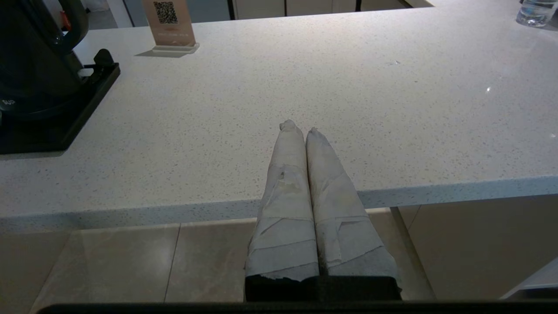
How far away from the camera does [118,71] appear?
1.790 feet

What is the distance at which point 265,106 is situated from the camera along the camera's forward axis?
0.450 meters

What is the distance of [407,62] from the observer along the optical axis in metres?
0.528

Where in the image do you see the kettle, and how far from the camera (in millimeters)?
(31, 57), 401 millimeters

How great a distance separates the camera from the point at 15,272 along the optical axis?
1.045 m

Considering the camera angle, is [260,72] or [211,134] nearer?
[211,134]

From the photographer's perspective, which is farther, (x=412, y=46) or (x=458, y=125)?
(x=412, y=46)

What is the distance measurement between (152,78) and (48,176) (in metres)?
0.250

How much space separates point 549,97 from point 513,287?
1.436 ft

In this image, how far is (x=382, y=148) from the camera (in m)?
0.369

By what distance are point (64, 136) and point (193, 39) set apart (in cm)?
33.4

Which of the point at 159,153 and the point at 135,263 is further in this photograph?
the point at 135,263

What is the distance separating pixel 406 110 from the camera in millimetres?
423

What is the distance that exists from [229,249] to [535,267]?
106.7 centimetres

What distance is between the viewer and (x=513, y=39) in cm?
57.3

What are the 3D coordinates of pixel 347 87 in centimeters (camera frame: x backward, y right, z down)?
(-47.6, 11.7, -12.1)

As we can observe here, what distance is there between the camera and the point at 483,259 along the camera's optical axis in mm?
708

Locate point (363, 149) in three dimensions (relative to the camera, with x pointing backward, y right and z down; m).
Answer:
(-0.369, 0.112, -0.012)
